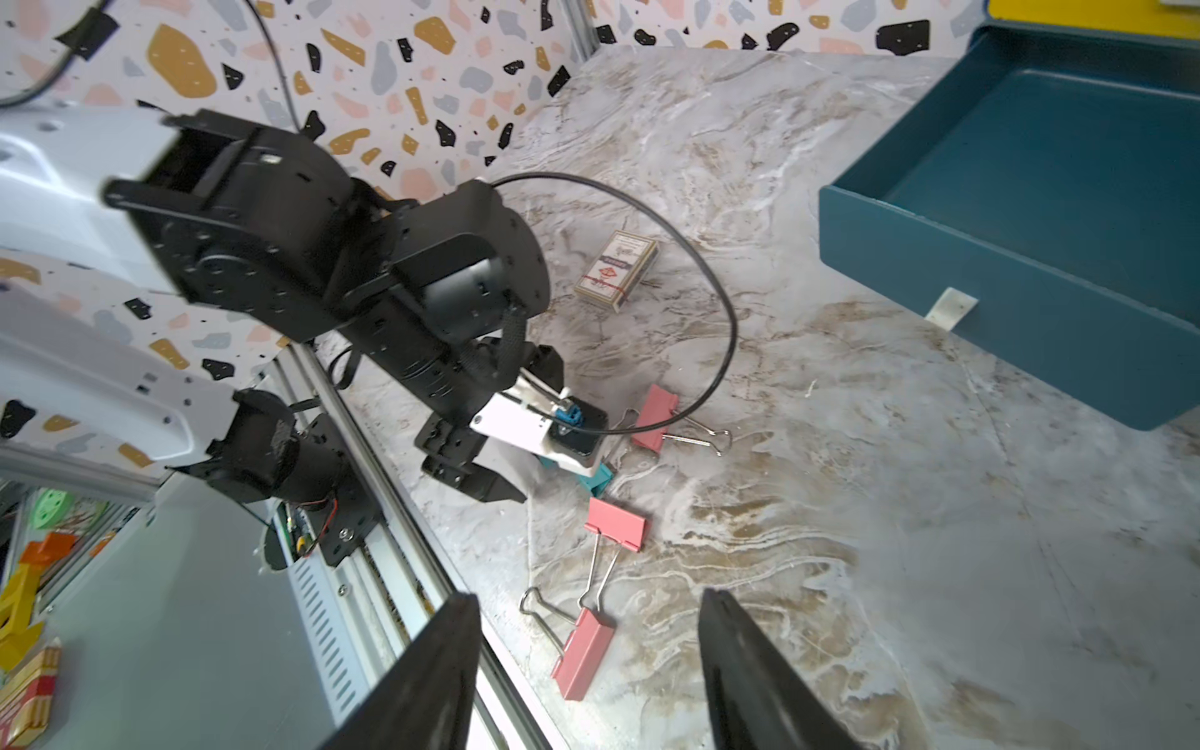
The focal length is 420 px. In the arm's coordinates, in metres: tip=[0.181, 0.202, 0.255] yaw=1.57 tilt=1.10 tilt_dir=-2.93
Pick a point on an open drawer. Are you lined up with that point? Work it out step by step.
Open drawer: pixel (1040, 213)
Going straight down, the gripper lands at: (730, 656)
Gap right in the image ≈ 0.230 m
Gap up in the image ≈ 0.208 m
Image right, in the arm's axes = (cos(yaw), sin(yaw)) = (cos(1.57), sin(1.57)) = (0.001, 1.000)
Image up, in the arm's axes = (-sin(yaw), cos(yaw)) = (-1.000, 0.001)
Move = gap right × image right + gap up × image up = 0.230 × (0.001, 1.000) + 0.208 × (-1.000, 0.001) = (-0.208, 0.230) m
New position = tip + move = (0.181, 0.202) + (-0.208, 0.230) = (-0.027, 0.432) m
Length of the move = √((-0.208)² + 0.230²) = 0.310 m
Lined up (within 0.02 m)? 0.310 ≥ 0.02, so no
